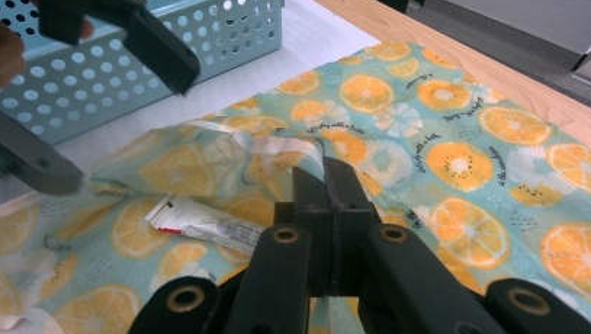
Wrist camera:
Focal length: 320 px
The distance from the camera to the point at <161, 247> comes out to 21.8 cm.
The distance from the point at <510, 169> to the point at <357, 228> is 21.6 cm.
Between the point at <119, 57> and the point at <357, 228>, the one closer to the camera is the point at <357, 228>.
The scene depth at the point at <51, 29> is 14.0 cm.
The point at <510, 169> sits 23.9 cm from the camera.
In this image, the depth of the point at <386, 227> is roughly 7.6 cm.
The distance from the point at <51, 29> to the point at <386, 227> is 16.6 cm.
